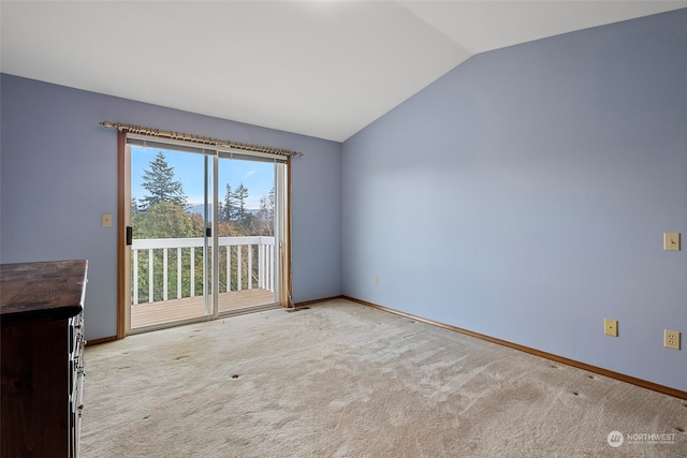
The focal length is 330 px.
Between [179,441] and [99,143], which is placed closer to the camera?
[179,441]

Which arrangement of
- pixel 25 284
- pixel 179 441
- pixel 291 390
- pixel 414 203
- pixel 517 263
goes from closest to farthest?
pixel 25 284, pixel 179 441, pixel 291 390, pixel 517 263, pixel 414 203

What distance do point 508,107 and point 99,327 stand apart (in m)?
4.20

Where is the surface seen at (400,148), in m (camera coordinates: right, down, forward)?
(0.68, -0.96, 3.90)

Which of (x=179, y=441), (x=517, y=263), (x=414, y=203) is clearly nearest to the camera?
(x=179, y=441)

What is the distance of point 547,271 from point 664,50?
1.69 meters

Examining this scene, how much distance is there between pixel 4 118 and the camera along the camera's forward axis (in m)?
2.54

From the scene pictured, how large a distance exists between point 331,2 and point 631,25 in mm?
2112

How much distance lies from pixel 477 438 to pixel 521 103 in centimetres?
263

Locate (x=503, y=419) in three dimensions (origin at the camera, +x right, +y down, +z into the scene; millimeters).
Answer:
(913, 1087, 1861)

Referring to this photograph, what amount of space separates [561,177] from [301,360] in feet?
8.43

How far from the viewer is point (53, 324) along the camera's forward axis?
824 mm

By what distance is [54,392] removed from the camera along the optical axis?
2.68ft

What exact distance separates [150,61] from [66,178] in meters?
1.24

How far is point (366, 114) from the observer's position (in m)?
4.04

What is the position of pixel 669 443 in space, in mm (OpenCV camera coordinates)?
(1665, 1097, 1673)

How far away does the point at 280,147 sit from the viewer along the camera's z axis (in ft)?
13.6

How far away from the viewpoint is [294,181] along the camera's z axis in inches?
167

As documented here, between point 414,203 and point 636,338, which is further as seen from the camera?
point 414,203

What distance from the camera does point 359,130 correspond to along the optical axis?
443 centimetres

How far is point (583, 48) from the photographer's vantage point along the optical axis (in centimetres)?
250

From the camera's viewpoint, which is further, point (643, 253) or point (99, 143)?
point (99, 143)

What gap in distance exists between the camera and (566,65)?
2.59m
